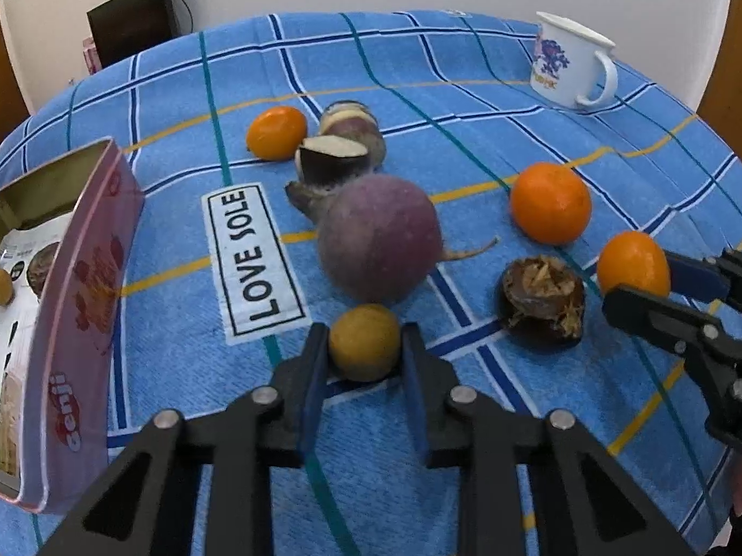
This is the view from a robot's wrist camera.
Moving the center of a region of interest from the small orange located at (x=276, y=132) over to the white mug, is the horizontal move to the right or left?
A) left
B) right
B)
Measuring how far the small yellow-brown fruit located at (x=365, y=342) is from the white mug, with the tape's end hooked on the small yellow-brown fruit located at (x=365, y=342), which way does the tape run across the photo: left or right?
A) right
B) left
A)
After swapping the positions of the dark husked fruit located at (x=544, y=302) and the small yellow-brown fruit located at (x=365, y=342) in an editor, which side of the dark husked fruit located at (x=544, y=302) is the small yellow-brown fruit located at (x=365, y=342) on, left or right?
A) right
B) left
A)
